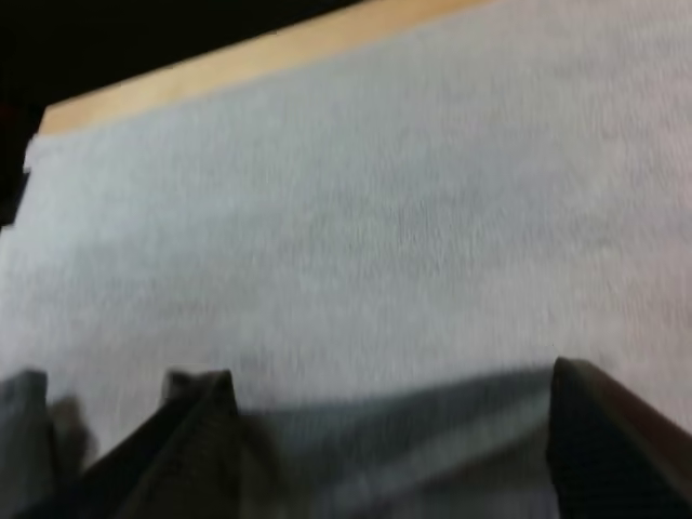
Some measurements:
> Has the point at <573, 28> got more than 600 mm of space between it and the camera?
no
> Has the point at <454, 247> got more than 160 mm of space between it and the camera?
yes
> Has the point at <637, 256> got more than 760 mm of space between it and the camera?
no
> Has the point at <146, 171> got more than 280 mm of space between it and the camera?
yes
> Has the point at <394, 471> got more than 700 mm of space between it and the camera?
no
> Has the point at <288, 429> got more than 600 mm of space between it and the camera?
no
